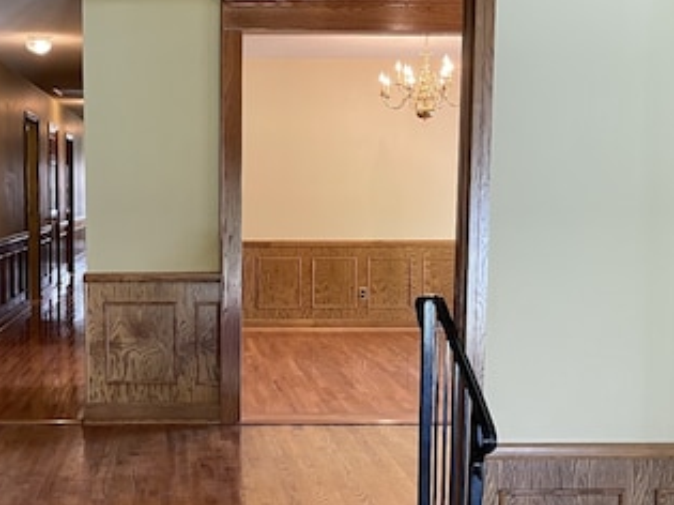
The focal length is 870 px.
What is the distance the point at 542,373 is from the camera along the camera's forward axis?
9.17 ft

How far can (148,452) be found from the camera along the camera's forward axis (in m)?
4.06

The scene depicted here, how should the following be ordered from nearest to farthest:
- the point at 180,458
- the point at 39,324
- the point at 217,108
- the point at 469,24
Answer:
the point at 469,24 < the point at 180,458 < the point at 217,108 < the point at 39,324

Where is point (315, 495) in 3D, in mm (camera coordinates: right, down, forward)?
(-89, 975, 3494)

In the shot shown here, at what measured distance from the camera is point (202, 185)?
473 cm

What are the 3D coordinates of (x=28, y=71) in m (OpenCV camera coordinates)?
(-2.82, -1.67, 7.77)

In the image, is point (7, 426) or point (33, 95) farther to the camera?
point (33, 95)

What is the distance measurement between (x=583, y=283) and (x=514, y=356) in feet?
0.99

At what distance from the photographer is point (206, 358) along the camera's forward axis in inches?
186

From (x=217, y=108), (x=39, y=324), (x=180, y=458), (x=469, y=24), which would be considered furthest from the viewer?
(x=39, y=324)

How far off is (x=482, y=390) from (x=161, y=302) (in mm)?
2382

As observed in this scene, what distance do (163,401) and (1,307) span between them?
3331 mm

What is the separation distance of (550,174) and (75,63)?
220 inches

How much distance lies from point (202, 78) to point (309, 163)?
3.34 m

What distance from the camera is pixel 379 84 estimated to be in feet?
26.4

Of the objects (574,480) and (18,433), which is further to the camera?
(18,433)

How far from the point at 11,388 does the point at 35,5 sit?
234 cm

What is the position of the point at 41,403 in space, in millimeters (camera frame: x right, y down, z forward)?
(-1723, 882, 4896)

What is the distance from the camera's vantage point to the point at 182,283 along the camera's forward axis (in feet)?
15.4

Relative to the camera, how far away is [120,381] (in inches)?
183

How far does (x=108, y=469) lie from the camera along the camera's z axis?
374 centimetres

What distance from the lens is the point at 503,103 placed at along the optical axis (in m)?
2.71
